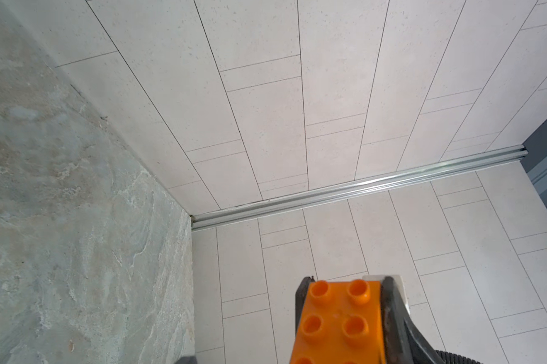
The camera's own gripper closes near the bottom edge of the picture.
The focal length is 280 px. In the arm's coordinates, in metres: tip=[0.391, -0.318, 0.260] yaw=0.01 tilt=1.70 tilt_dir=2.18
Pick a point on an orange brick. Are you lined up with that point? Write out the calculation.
Orange brick: pixel (340, 350)
Spot straight below the gripper: left of the picture
Error right in the picture ~ -0.004 m
Error up in the picture ~ -0.013 m
Picture right, in the arm's axes = (cos(yaw), sin(yaw)) = (cos(0.01), sin(0.01)) = (1.000, 0.010)
Picture up, in the arm's axes = (-sin(yaw), cos(yaw)) = (-0.010, 1.000)
Move = error right * picture right + error up * picture up = -0.004 * (1.000, 0.010) + (-0.013) * (-0.010, 1.000) = (-0.004, -0.013) m
New position = tip + move = (0.391, -0.318) + (-0.004, -0.013) = (0.387, -0.331) m
Distance to move = sqrt((-0.004)**2 + (-0.013)**2) = 0.014 m
Lined up (within 0.02 m)? 0.014 < 0.02, so yes
